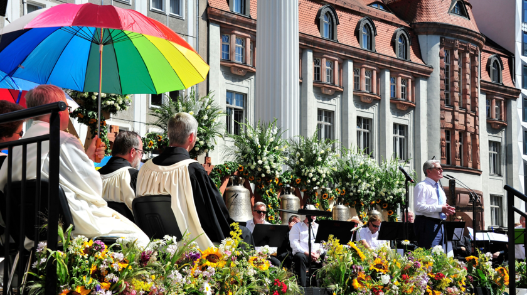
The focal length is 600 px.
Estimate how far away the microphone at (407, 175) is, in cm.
1030.5
